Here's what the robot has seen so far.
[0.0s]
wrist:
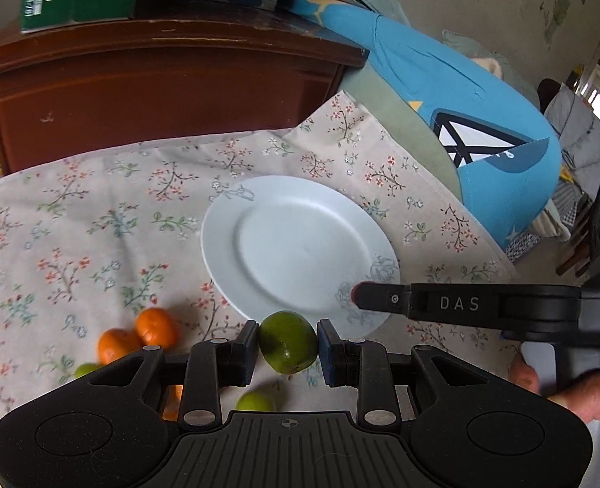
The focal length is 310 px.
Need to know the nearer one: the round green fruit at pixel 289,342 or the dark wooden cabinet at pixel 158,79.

the round green fruit

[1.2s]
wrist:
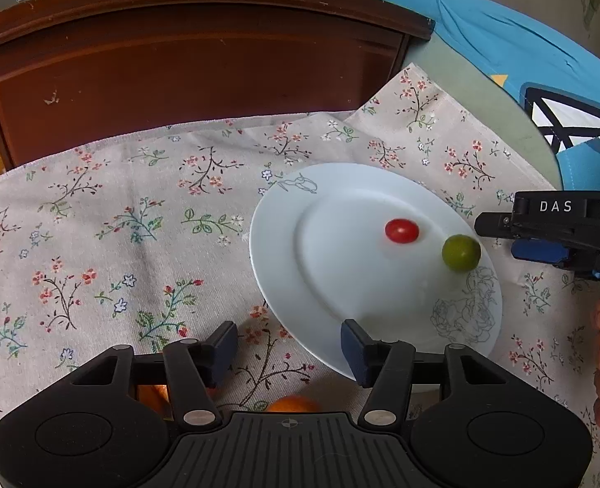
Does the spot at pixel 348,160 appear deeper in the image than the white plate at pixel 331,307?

yes

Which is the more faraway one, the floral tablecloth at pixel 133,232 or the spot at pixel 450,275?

the spot at pixel 450,275

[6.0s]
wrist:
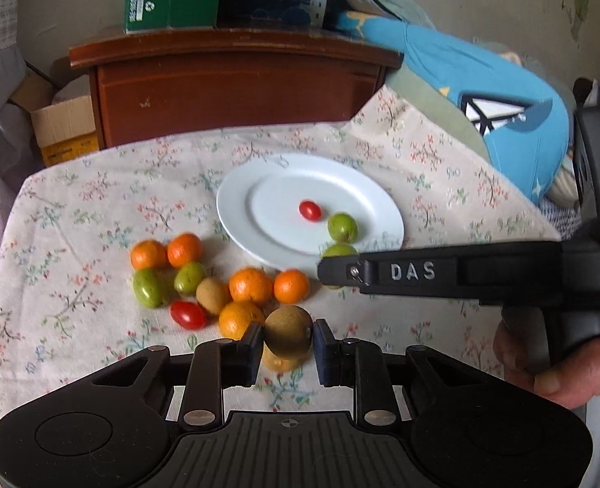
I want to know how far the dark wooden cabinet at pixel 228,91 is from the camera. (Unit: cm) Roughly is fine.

approx. 38 cm

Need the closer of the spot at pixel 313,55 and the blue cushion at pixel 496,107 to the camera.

the blue cushion at pixel 496,107

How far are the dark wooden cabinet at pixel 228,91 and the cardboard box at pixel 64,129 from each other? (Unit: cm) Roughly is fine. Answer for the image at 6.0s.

approx. 30 cm

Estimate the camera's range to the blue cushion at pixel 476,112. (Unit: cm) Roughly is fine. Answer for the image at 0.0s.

approx. 27 cm

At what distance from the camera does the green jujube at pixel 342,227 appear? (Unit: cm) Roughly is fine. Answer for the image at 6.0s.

approx. 29 cm

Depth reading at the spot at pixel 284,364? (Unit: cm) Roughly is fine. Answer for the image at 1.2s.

approx. 16 cm

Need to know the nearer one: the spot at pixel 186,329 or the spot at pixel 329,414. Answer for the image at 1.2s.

the spot at pixel 329,414

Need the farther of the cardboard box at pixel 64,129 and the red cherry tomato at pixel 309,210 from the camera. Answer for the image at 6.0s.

the cardboard box

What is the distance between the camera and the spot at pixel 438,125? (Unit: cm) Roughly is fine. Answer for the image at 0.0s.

approx. 31 cm

